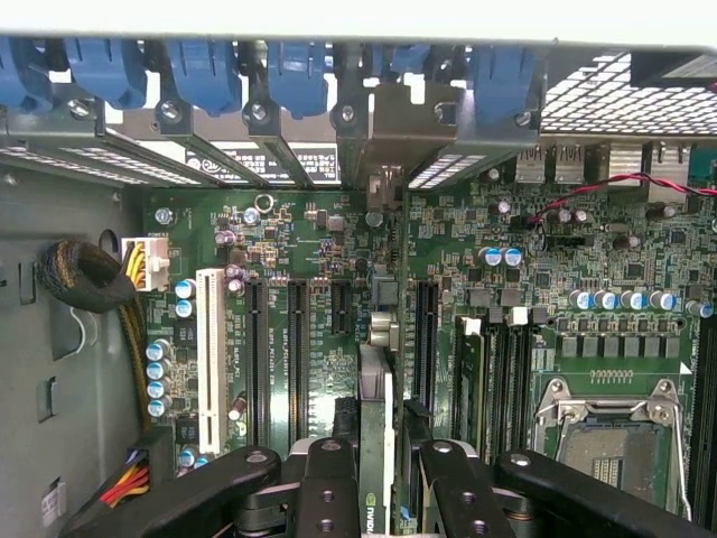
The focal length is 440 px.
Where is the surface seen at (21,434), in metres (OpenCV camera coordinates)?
(-0.111, 0.053, 0.145)

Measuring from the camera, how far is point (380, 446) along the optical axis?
0.147 m

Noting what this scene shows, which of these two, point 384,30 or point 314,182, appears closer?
point 384,30

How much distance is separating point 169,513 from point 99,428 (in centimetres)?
13.5

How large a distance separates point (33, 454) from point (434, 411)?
0.165m

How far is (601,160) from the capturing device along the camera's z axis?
0.622 feet

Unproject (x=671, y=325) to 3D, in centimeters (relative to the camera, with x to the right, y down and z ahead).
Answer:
(15.7, 2.6, 21.8)

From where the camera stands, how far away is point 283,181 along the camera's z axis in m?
0.197

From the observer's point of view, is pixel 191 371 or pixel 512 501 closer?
pixel 512 501

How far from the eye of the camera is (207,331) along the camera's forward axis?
20.5 cm

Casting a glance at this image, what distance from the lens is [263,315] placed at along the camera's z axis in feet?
0.699

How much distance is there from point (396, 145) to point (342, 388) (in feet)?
0.464

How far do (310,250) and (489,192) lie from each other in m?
0.090

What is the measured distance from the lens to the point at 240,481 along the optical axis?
90 millimetres

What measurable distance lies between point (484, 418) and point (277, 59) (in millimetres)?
193

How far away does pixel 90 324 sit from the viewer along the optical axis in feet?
0.583

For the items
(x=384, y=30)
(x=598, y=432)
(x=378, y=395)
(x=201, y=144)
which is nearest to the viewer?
(x=384, y=30)

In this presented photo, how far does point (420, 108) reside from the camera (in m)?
0.100

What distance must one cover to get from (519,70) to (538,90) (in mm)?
15

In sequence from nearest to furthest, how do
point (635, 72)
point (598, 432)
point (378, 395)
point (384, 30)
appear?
point (384, 30) → point (635, 72) → point (378, 395) → point (598, 432)

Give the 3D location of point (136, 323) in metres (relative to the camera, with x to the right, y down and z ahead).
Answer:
(-0.105, 0.023, 0.208)

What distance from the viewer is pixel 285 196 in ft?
0.691

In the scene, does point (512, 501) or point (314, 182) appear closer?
point (512, 501)
